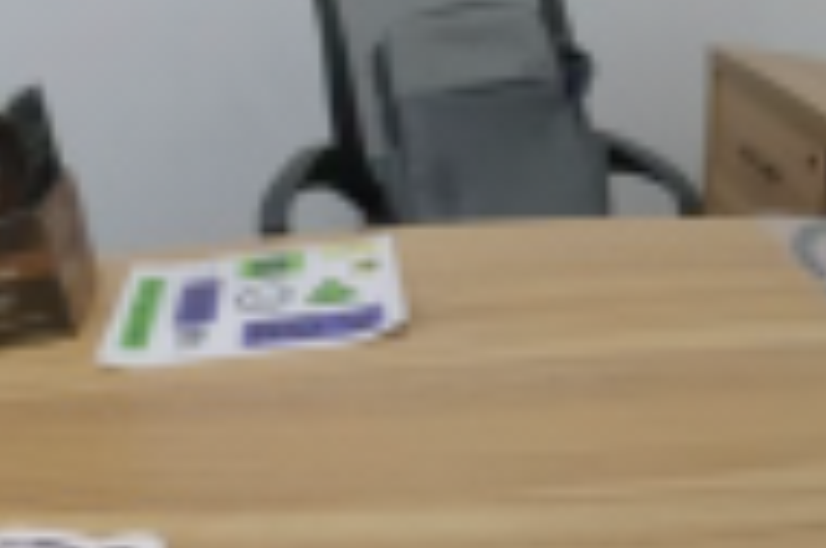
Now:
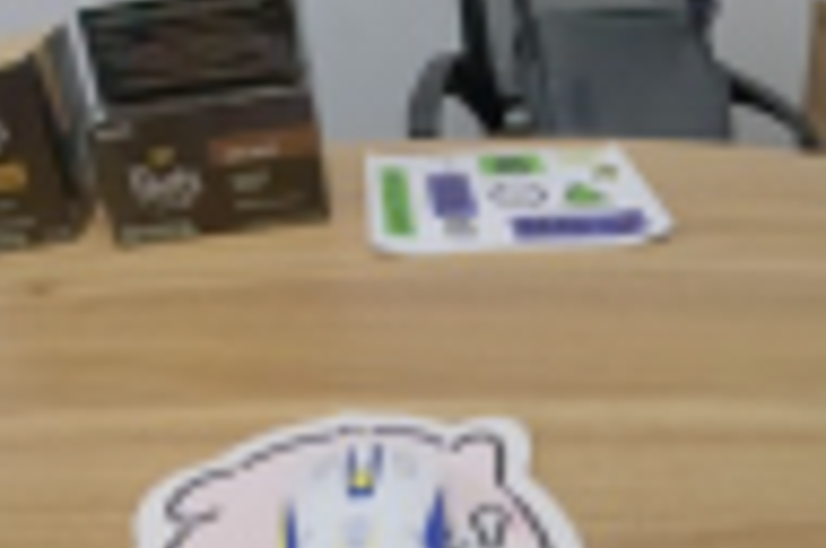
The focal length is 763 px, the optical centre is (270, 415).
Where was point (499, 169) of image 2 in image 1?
[256, 272]
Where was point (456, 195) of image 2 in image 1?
[203, 302]
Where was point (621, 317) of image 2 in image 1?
[316, 424]
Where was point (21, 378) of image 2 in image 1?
out of view
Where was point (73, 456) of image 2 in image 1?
out of view
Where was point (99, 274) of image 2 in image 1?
out of view
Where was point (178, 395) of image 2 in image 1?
out of view
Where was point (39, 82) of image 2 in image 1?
out of view
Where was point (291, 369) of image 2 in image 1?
out of view
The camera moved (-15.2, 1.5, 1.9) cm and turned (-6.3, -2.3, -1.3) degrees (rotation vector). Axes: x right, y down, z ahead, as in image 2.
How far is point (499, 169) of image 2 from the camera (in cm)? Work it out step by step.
Same point in image 1: (256, 272)
Lens distortion: too large to triangulate
Depth by eye ≈ 52.1 cm
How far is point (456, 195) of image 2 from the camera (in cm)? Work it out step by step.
Same point in image 1: (203, 302)
Lens distortion: too large to triangulate
Depth by eye ≈ 50.1 cm
